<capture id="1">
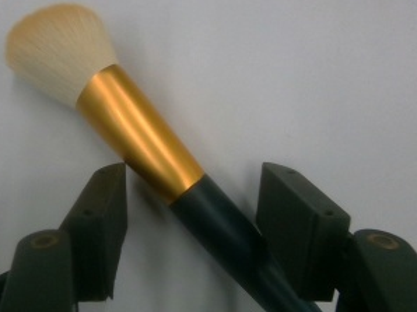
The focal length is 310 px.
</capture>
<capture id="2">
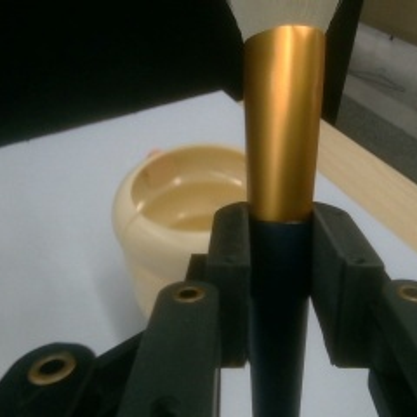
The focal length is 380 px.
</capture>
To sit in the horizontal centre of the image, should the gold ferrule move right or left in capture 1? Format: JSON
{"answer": "right"}
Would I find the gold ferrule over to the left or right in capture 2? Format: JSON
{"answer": "right"}
